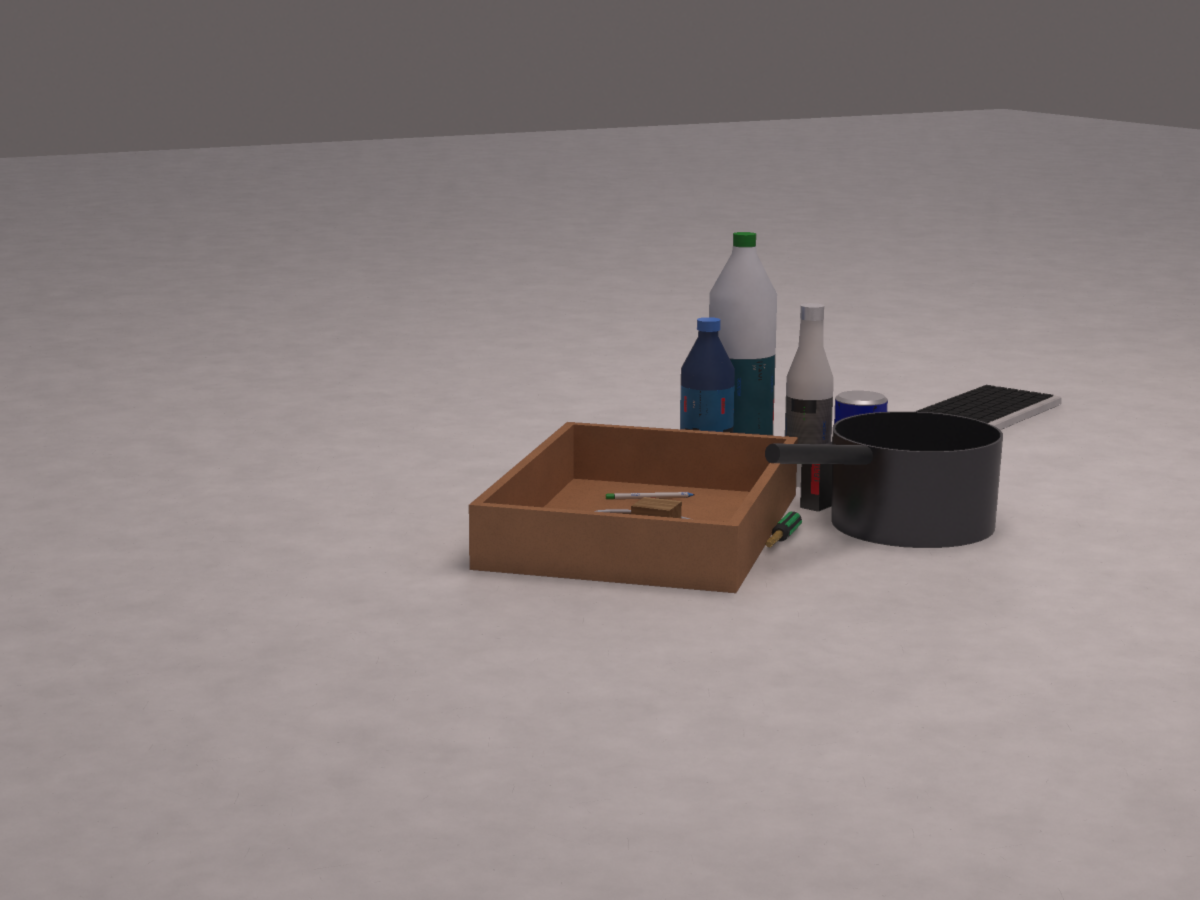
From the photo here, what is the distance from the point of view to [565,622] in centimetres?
198.8

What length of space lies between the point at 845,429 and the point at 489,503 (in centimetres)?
48.3

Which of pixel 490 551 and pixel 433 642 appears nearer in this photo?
pixel 433 642

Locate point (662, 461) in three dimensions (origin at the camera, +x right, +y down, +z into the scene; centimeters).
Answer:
(8.0, 1.5, 247.6)

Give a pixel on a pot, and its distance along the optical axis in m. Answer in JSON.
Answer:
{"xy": [908, 480], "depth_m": 2.221}

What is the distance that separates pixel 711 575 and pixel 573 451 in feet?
1.53

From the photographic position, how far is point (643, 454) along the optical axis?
2.48m

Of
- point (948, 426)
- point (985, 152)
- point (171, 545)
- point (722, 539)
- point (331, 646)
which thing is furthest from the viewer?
point (985, 152)

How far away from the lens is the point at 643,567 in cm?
210.0

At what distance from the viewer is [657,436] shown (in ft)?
8.10

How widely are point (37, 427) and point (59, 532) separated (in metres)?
0.54

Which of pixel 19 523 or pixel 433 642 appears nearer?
pixel 433 642

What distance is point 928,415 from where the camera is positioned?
2.40 metres

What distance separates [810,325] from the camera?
2.45 metres

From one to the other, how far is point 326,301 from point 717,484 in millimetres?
1503

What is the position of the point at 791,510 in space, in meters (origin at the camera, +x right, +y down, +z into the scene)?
(0.235, 0.074, 2.387)

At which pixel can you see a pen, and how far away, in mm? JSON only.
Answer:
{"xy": [648, 494], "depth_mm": 2420}

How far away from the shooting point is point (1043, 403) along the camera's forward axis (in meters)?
2.90

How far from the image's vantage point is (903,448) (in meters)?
2.41
